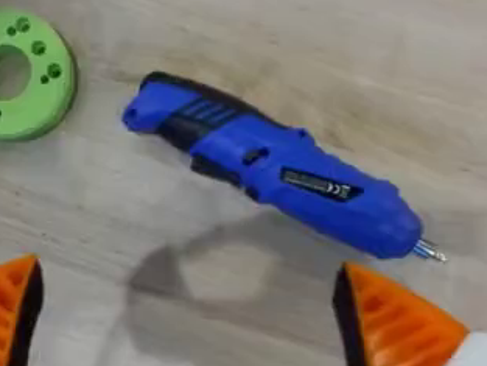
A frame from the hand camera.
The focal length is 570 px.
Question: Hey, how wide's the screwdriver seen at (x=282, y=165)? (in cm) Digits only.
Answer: 5.1

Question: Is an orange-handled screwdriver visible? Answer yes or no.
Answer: no

